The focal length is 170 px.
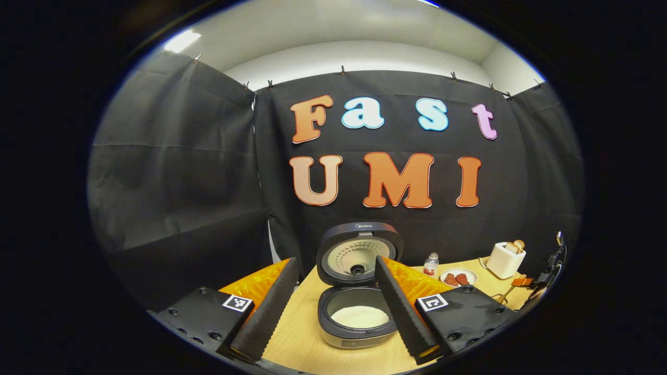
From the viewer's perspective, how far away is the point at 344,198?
813 millimetres

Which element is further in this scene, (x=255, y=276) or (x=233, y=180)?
(x=233, y=180)

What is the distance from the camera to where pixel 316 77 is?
0.80 metres

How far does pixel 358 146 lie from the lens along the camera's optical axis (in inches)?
30.59

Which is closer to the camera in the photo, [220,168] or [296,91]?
[220,168]

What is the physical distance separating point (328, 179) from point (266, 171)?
0.38 m

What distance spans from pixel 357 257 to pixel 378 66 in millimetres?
1136

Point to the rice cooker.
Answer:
(359, 333)

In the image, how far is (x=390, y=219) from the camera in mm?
769

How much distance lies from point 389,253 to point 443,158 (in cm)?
62.2

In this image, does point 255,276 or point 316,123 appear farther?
point 316,123

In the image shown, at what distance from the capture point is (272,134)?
0.89m

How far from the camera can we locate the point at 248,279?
99mm

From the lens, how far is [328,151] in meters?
0.81

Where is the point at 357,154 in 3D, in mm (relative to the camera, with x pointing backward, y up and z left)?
(-781, 187, -109)

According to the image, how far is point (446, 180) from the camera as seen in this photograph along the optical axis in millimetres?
689

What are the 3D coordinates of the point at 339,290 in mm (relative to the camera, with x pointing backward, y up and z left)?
(-391, -328, -13)

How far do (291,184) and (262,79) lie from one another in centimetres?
92.8
